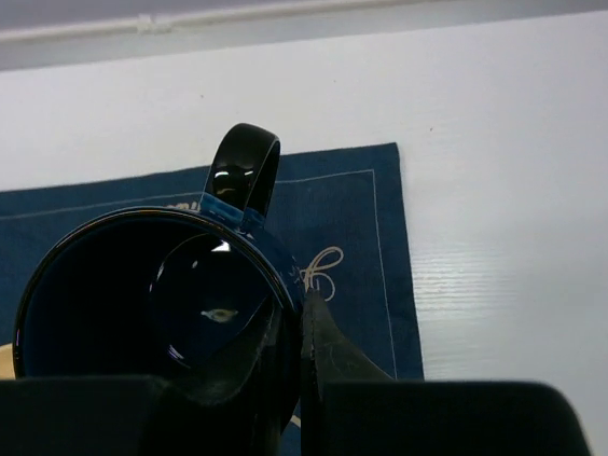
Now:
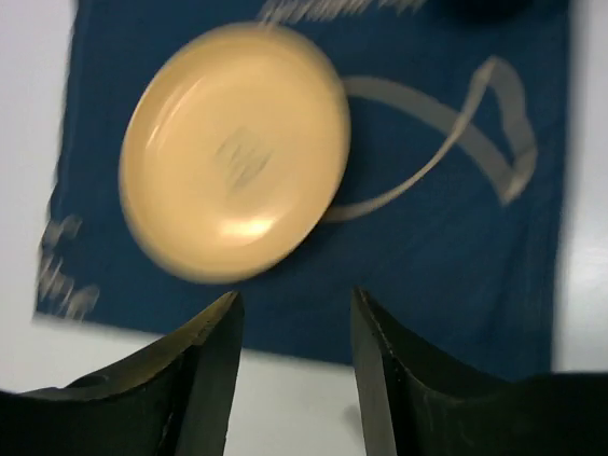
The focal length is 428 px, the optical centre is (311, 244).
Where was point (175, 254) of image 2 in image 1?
out of view
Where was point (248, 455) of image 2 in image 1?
out of view
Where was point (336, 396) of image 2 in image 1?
out of view
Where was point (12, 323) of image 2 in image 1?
out of view
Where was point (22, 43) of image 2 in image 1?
out of view
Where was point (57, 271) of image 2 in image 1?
out of view
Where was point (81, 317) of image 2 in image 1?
out of view
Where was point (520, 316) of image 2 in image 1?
out of view
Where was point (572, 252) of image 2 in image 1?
out of view
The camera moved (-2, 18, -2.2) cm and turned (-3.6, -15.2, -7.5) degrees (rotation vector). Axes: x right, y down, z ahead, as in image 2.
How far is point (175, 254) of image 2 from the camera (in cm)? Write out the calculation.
In image 1: out of view, so can't triangulate
Estimated depth ≈ 36.2 cm
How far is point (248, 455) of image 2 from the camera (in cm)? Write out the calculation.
In image 1: out of view, so can't triangulate
Estimated depth ≈ 33.2 cm
